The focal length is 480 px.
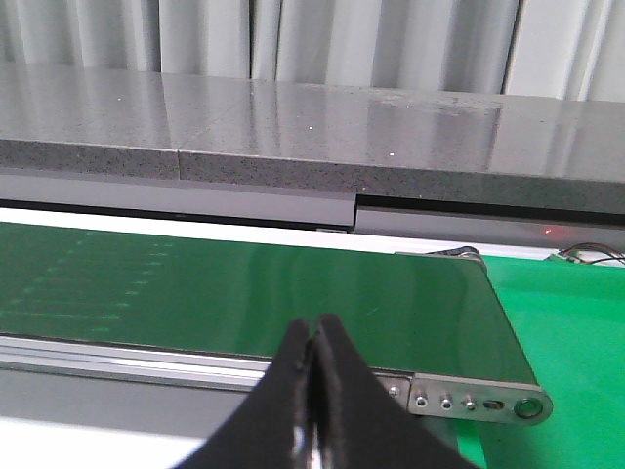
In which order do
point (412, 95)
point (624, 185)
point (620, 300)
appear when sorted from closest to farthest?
1. point (620, 300)
2. point (624, 185)
3. point (412, 95)

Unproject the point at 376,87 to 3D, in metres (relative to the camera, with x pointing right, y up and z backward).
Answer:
(0.159, 0.322, -1.143)

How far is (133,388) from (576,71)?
1131 mm

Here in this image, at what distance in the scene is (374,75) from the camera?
1.162m

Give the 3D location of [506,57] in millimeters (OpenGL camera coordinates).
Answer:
(460, 387, -1132)

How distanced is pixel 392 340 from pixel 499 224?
351 mm

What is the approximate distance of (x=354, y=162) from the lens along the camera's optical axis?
582 millimetres

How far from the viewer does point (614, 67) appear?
1082 millimetres

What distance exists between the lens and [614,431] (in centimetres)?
33.8

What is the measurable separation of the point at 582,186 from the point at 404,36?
72.8cm

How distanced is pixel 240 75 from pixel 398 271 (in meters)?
0.902

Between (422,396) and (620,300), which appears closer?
(422,396)

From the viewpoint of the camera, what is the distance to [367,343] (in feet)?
1.021

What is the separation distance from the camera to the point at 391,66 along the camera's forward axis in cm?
117.9

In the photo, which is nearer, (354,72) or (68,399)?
(68,399)

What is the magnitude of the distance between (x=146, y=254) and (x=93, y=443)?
0.483ft

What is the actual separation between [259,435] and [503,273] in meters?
0.481

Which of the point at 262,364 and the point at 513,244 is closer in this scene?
the point at 262,364

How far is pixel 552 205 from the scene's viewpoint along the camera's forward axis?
57.3cm

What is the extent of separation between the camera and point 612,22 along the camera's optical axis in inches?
41.14

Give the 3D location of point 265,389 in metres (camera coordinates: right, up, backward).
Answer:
(-0.007, -0.028, -0.081)

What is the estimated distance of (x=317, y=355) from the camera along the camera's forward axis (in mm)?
93

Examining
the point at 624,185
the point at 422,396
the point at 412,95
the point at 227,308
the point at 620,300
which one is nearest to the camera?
the point at 422,396
